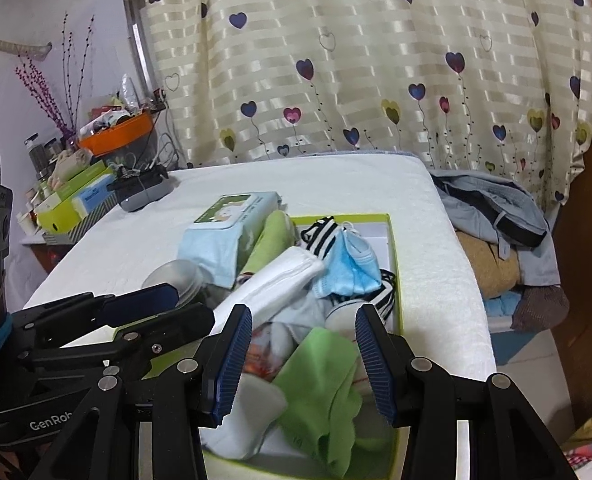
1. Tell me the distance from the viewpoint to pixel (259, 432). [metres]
around 0.145 m
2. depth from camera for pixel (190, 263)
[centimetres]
around 27.0 cm
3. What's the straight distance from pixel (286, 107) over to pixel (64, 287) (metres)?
around 0.705 m
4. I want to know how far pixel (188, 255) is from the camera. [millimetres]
around 297 mm
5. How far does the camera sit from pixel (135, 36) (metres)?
around 0.691 m
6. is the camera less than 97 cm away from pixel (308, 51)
yes
